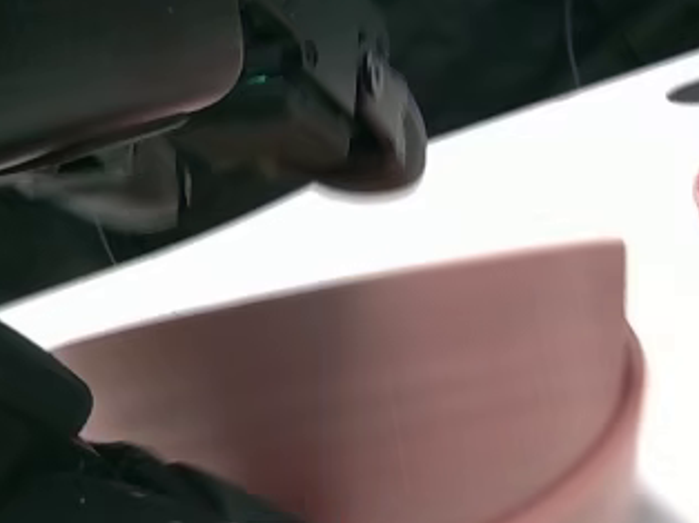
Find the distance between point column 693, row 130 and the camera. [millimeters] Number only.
499
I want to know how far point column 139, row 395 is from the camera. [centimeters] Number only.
13.9
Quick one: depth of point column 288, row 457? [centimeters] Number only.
14.0
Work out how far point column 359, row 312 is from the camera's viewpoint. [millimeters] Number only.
137
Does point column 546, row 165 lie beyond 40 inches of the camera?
No
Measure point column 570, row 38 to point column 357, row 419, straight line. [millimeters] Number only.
882
